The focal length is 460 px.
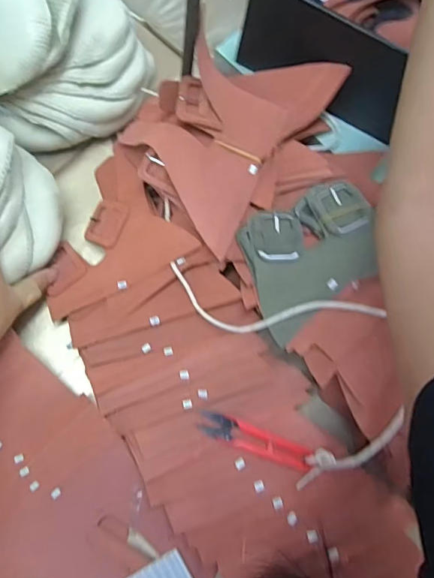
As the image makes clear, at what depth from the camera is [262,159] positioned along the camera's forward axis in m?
0.443

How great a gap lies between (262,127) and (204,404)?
26.6 cm

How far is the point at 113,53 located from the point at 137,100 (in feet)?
0.208

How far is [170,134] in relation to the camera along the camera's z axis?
431 millimetres

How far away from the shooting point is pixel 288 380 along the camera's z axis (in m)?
0.433

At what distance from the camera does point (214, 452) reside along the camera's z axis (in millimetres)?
410

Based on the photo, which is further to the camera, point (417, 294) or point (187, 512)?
point (187, 512)

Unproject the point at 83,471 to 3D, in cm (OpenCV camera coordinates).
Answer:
(-12.0, 16.2, 40.8)

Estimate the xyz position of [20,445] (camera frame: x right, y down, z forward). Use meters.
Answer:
(-0.175, 0.139, 0.398)

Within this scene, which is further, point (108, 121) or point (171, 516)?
point (108, 121)

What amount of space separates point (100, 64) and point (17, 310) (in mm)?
254

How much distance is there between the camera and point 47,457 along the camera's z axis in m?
0.402

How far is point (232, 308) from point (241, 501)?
0.539 feet

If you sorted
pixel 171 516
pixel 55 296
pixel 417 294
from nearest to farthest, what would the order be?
pixel 417 294 < pixel 171 516 < pixel 55 296

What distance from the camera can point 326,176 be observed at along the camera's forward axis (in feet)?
1.499

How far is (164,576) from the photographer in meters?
0.403

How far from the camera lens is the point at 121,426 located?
419 mm

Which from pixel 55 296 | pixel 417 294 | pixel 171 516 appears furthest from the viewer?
pixel 55 296

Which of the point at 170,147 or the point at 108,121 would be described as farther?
the point at 108,121

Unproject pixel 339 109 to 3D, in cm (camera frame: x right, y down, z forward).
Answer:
(12.9, -19.4, 51.1)

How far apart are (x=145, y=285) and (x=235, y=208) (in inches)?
4.36

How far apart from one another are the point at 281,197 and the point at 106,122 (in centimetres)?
19.9

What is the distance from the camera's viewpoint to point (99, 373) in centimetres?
42.5
